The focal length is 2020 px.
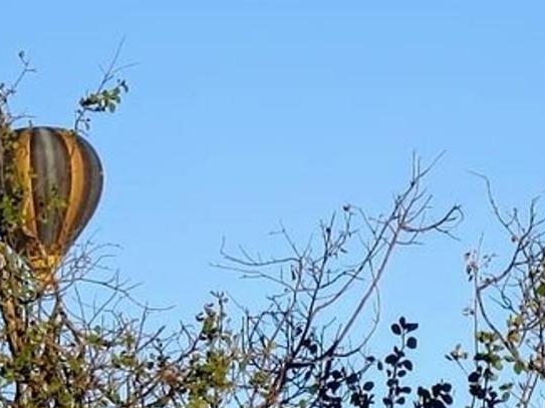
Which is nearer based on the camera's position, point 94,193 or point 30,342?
point 30,342

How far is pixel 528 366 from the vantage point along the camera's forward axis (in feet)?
48.9

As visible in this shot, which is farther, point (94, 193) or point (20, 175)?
point (94, 193)

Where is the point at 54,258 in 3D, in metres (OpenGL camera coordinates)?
(-1.65, -0.41, -15.28)

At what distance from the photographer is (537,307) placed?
1505 centimetres

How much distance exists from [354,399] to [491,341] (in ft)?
3.89

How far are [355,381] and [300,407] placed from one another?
0.79 m

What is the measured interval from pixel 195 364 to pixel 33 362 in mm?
1143

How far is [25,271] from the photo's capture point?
1455 cm

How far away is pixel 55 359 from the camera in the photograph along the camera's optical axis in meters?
14.2

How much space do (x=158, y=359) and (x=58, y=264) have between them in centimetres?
120

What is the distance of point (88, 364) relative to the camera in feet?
46.8

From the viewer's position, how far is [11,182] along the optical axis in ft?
50.2

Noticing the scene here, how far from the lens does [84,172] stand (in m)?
17.9

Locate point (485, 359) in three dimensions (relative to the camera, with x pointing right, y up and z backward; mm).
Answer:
(1554, -1136, -14706)

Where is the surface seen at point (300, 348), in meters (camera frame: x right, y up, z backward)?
(0.21, -1.10, -15.37)

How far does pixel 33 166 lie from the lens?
1656 centimetres

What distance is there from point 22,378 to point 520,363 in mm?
3649

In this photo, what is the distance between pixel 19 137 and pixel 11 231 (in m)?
0.97

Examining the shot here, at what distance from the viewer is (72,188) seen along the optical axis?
1727 cm

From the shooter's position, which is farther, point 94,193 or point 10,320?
point 94,193
